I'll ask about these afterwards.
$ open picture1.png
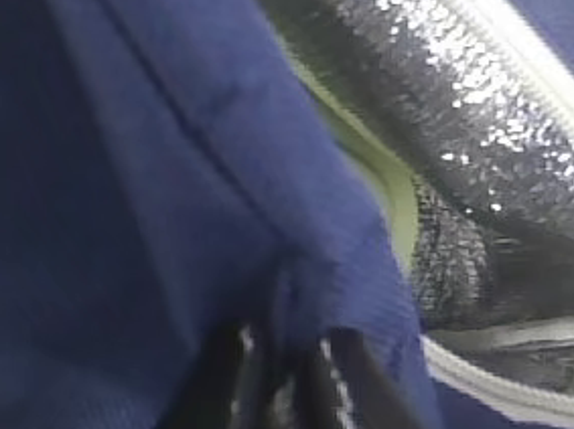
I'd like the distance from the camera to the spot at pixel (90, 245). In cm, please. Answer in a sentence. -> The z-distance from the camera to the spot at pixel (90, 245) is 13.4 centimetres.
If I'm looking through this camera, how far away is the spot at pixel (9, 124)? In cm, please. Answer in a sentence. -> The distance from the camera to the spot at pixel (9, 124) is 12.6 centimetres.
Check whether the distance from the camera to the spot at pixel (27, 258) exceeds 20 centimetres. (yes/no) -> no
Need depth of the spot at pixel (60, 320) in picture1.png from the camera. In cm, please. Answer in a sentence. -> The camera sees the spot at pixel (60, 320) in picture1.png at a depth of 14.0 centimetres.
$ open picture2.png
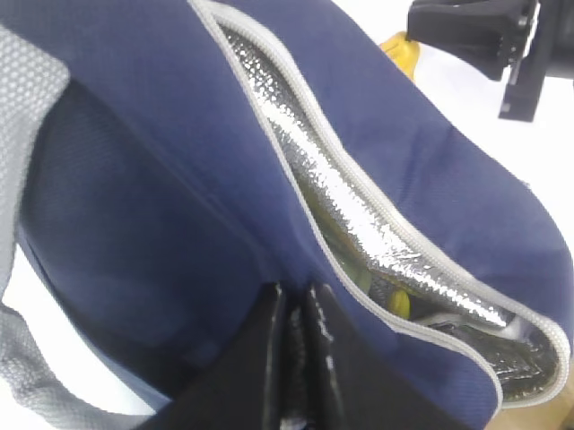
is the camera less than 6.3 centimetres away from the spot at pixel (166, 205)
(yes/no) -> no
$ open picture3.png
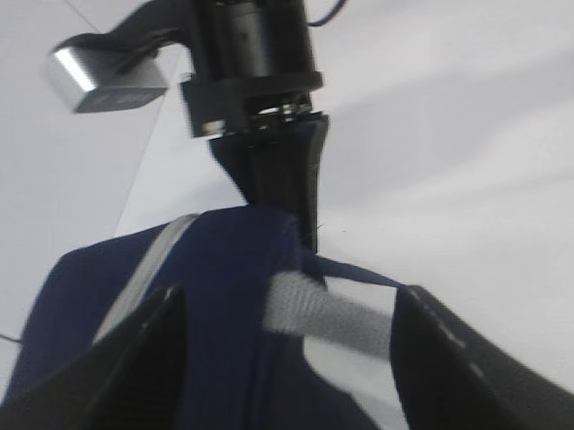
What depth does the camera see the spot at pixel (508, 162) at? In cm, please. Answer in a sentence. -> The depth at the spot at pixel (508, 162) is 35.0 centimetres.
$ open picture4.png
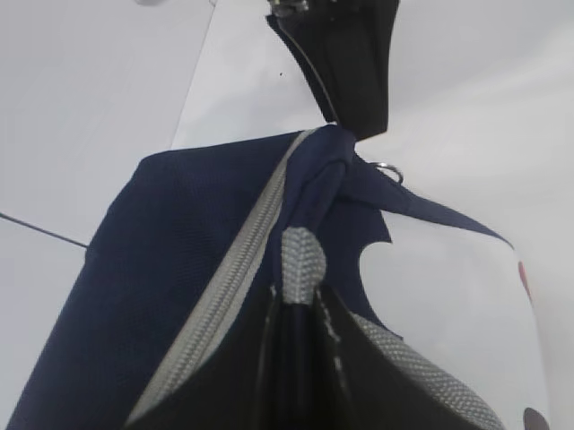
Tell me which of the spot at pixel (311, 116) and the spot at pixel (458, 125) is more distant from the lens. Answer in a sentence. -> Comparing the spot at pixel (311, 116) with the spot at pixel (458, 125), the object at greater depth is the spot at pixel (311, 116).
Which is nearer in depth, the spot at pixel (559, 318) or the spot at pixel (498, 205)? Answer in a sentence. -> Comparing the spot at pixel (559, 318) with the spot at pixel (498, 205), the nearer to the camera is the spot at pixel (559, 318).
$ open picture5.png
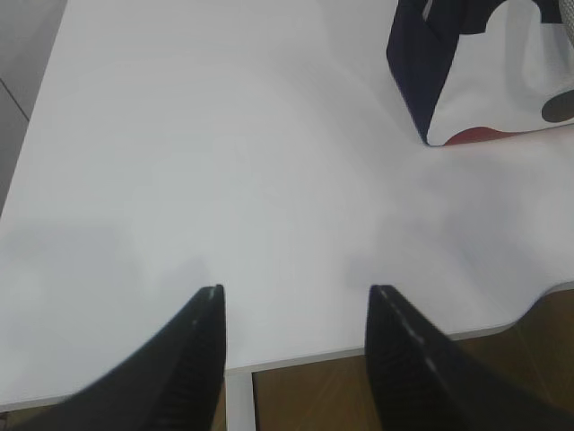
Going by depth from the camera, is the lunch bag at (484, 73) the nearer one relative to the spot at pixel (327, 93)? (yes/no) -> yes
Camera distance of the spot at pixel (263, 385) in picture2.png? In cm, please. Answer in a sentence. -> Measured from the camera, the spot at pixel (263, 385) in picture2.png is 8.0 centimetres away.
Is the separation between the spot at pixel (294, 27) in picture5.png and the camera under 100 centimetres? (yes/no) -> yes
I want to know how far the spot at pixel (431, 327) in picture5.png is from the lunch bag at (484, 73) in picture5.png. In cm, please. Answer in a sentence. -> Measured in 3D, the distance from the spot at pixel (431, 327) in picture5.png to the lunch bag at (484, 73) in picture5.png is 30.1 centimetres.
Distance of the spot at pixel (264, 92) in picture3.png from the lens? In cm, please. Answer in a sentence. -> As far as I can tell, the spot at pixel (264, 92) in picture3.png is 22.0 centimetres from the camera.
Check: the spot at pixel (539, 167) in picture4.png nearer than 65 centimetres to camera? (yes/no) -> yes
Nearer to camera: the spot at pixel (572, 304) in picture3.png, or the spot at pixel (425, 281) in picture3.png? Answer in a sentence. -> Between the spot at pixel (572, 304) in picture3.png and the spot at pixel (425, 281) in picture3.png, the one closer to the camera is the spot at pixel (572, 304) in picture3.png.
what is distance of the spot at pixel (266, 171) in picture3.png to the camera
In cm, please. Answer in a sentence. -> The estimated depth of the spot at pixel (266, 171) in picture3.png from the camera is 24.4 centimetres.
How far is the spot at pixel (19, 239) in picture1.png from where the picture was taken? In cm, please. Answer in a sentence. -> From the lens, the spot at pixel (19, 239) in picture1.png is about 13.4 centimetres away.
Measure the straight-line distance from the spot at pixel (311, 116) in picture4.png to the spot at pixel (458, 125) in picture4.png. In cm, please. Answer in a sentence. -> The estimated distance from the spot at pixel (458, 125) in picture4.png to the spot at pixel (311, 116) in picture4.png is 14.6 centimetres.
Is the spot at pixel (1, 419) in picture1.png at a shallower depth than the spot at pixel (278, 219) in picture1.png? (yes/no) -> no
